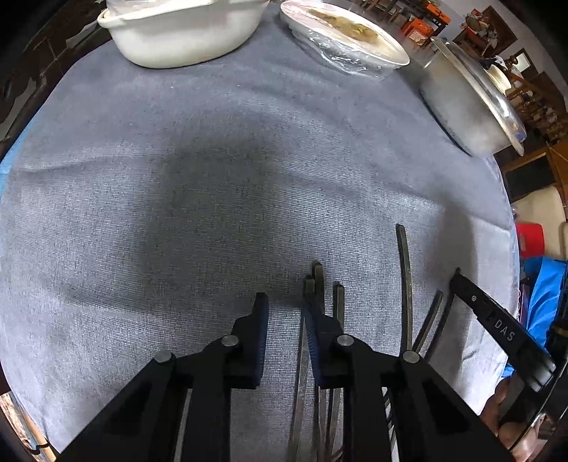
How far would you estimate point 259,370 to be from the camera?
0.227 feet

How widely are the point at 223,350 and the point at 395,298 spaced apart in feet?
0.45

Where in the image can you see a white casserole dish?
[177,32]

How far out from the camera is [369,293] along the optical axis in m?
0.15

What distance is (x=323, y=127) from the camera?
163mm

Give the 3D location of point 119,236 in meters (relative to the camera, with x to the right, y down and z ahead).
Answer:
(-0.107, -0.005, 0.113)

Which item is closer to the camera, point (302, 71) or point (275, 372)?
point (275, 372)

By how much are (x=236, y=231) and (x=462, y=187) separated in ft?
0.91

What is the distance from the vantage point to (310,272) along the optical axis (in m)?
0.14

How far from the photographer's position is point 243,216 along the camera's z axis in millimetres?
135

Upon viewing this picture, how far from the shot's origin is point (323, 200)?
15.0 centimetres

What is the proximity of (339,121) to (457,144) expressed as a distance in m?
0.22

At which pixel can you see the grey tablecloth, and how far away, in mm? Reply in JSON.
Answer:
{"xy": [220, 198], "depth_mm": 133}

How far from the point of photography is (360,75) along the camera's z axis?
0.19m

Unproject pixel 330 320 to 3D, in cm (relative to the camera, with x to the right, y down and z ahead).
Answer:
(2.1, 3.4, 9.3)

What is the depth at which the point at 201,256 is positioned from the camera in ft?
0.41

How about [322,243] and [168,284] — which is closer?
[168,284]

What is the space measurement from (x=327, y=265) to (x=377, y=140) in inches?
5.18

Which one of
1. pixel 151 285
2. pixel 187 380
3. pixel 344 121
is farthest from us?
pixel 344 121
